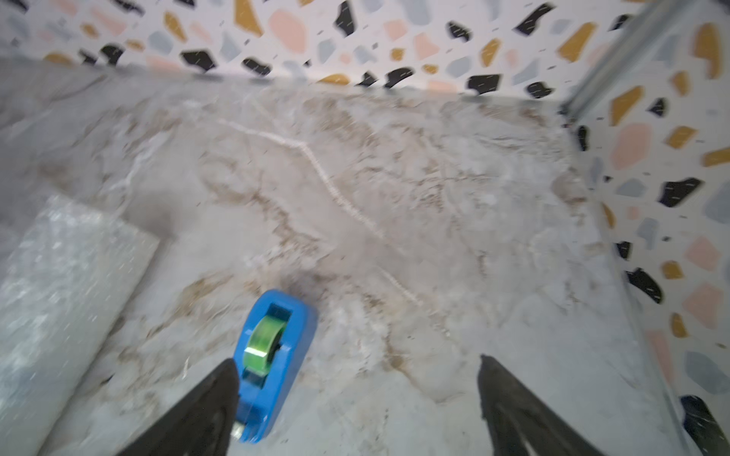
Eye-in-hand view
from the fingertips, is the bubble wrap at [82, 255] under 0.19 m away no
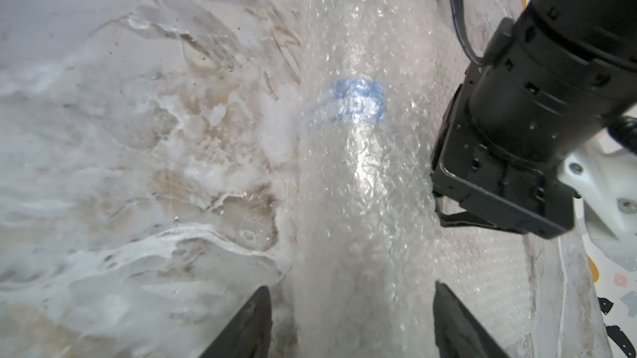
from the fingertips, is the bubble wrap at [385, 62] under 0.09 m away no
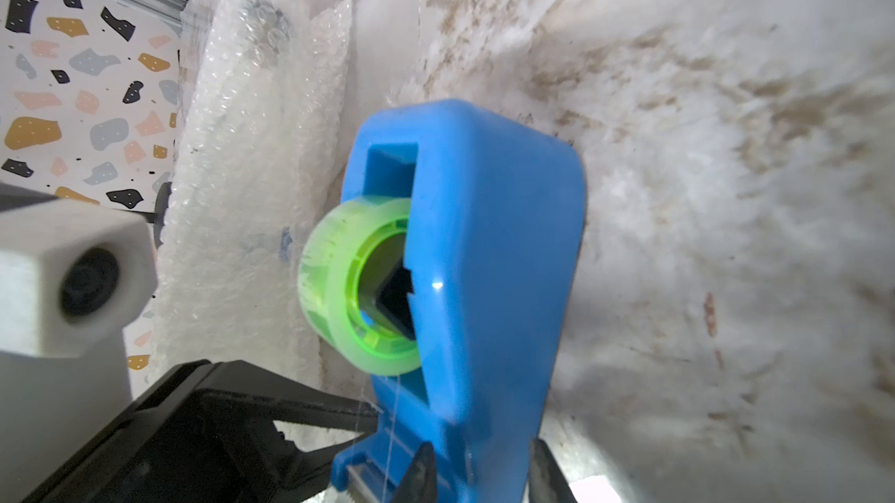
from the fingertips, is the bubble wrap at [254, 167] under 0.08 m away no
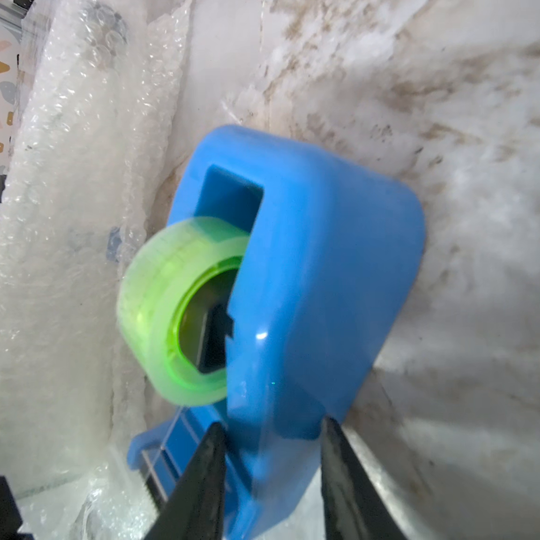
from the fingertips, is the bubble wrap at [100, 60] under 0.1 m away no
